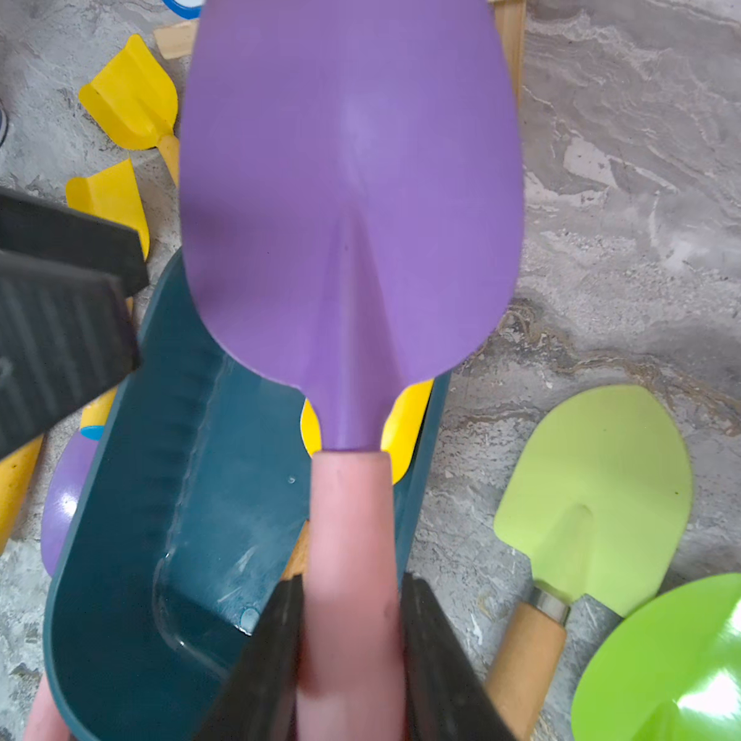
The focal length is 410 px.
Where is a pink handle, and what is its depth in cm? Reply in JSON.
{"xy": [351, 644], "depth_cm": 7.6}
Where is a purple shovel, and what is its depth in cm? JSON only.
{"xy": [351, 191], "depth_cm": 8.7}
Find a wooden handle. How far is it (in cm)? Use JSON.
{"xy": [516, 683], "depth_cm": 17.8}
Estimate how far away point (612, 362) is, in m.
0.216
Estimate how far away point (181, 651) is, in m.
0.243
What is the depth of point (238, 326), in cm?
9.4
